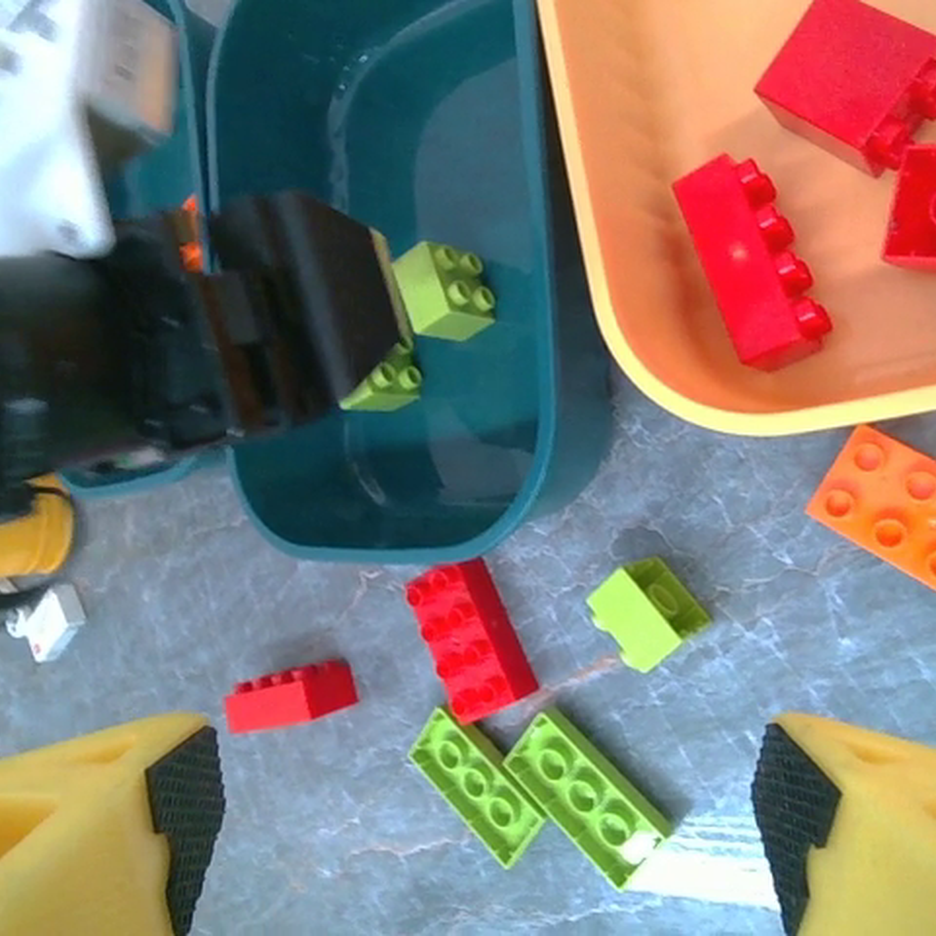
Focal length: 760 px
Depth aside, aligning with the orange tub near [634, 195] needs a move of 48 millimetres to the right and 42 millimetres up.
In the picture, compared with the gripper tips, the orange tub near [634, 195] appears higher.
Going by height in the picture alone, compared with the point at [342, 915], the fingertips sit higher.
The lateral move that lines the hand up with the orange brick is 123 millimetres to the right.
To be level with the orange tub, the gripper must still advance 191 millimetres.
